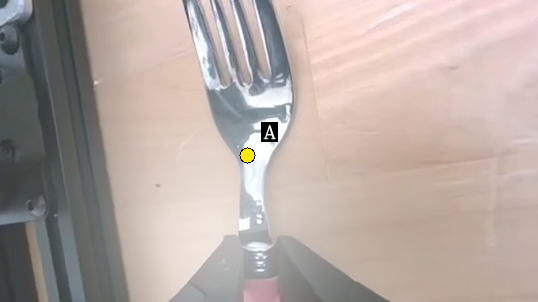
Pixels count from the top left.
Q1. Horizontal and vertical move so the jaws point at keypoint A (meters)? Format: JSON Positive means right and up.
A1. {"right_m": -0.003, "up_m": 0.030}

